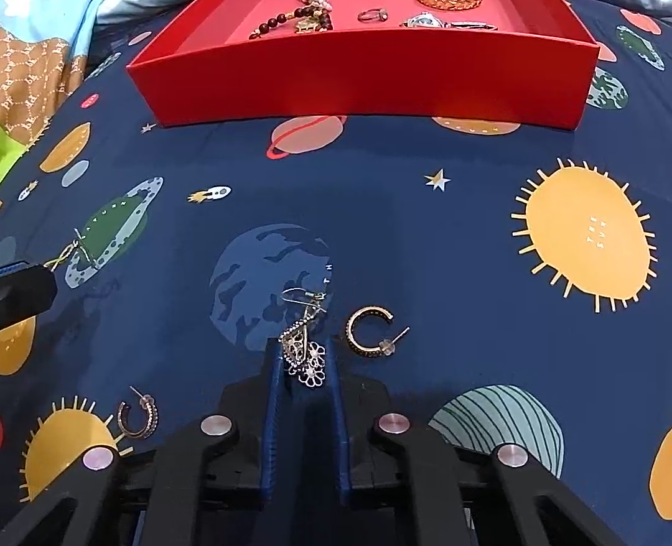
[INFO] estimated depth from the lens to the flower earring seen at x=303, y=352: 13 centimeters
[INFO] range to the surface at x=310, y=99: 18 centimeters
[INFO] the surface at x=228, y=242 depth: 16 centimeters
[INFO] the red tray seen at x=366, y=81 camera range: 16 centimeters
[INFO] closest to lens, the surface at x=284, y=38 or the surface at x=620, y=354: the surface at x=620, y=354
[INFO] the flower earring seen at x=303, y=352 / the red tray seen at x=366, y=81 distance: 12 centimeters
